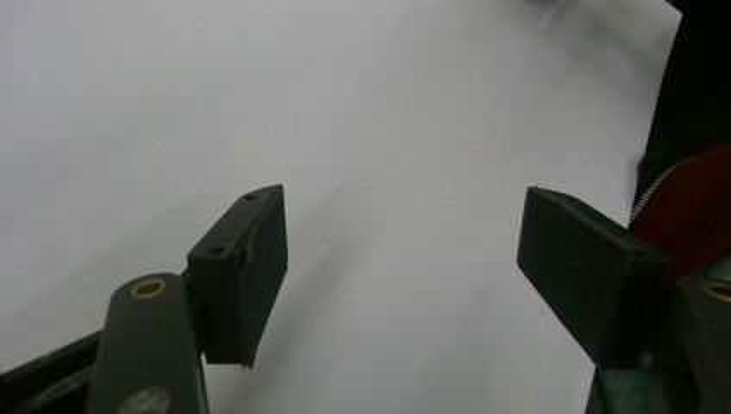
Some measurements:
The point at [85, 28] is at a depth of 7 inches.
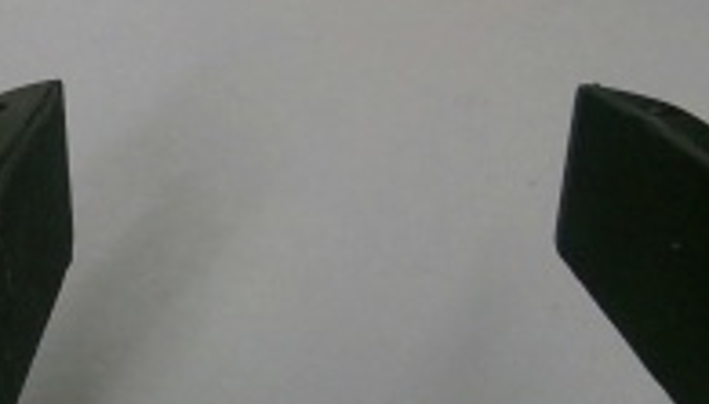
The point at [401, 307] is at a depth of 7 inches.
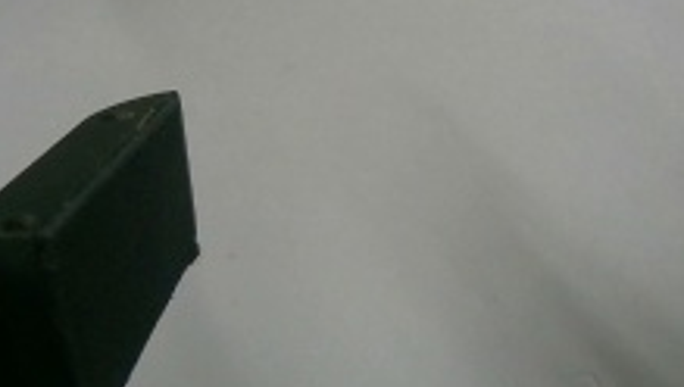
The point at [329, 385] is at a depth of 6 inches.
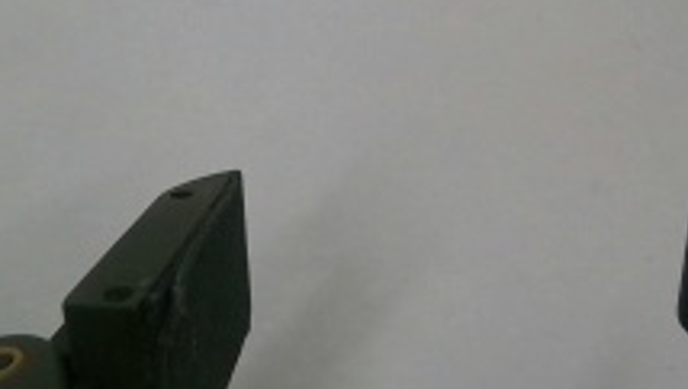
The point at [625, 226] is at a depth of 7 inches.
